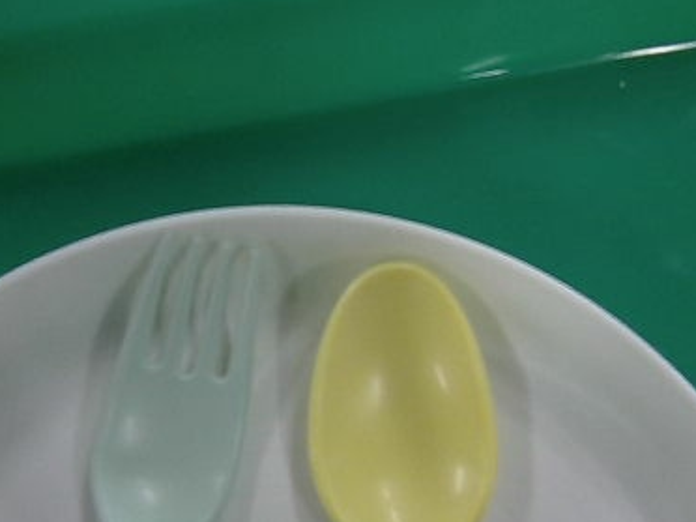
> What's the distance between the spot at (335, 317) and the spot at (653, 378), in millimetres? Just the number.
56
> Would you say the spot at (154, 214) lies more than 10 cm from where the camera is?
yes
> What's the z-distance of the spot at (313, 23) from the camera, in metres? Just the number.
0.156
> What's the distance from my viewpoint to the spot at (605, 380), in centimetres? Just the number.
15.3
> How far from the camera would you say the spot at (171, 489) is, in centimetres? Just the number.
15.1
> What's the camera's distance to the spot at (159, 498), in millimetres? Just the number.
150
